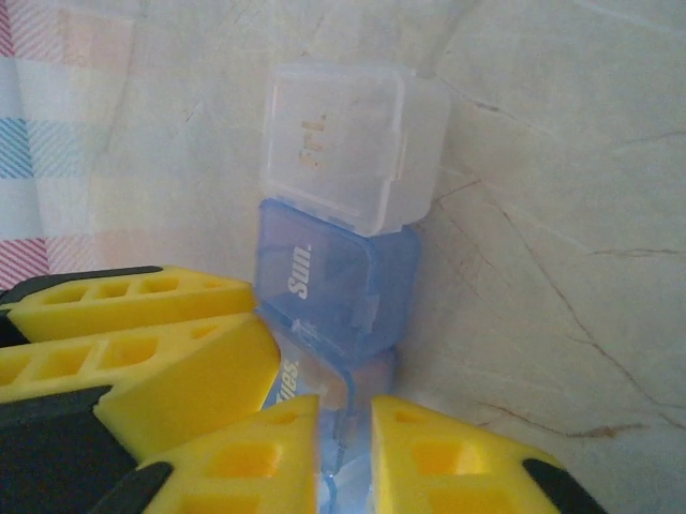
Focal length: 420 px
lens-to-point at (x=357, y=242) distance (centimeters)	7.9
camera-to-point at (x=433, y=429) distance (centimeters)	7.3
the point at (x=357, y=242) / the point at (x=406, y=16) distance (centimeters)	5.1
